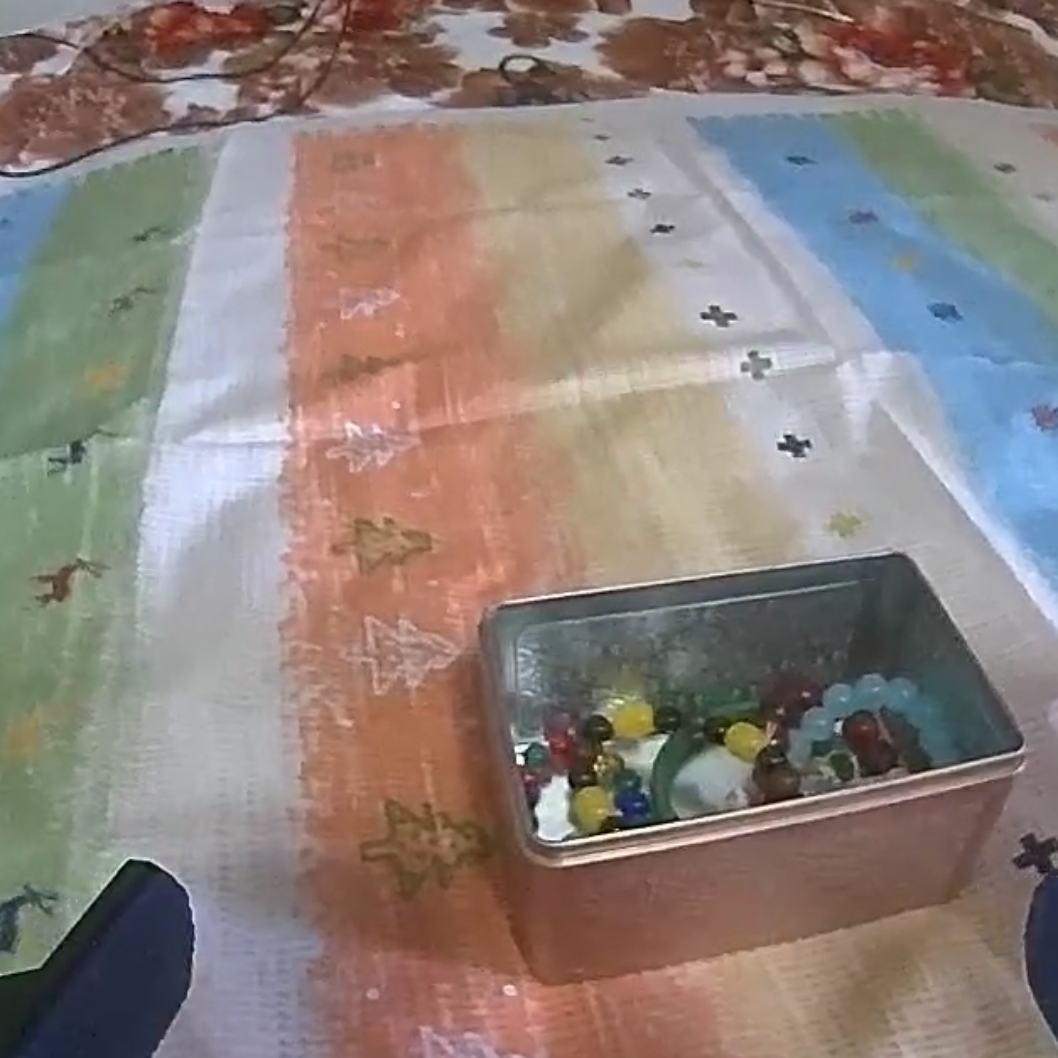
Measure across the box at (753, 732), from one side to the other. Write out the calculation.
Real span ≈ 11.4 cm
Edges: (732, 575), (783, 941)
Span in the image = √((783 - 732)² + (941 - 575)²) = 370 px
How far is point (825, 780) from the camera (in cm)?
33.0
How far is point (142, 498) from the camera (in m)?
0.428
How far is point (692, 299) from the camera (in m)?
0.562
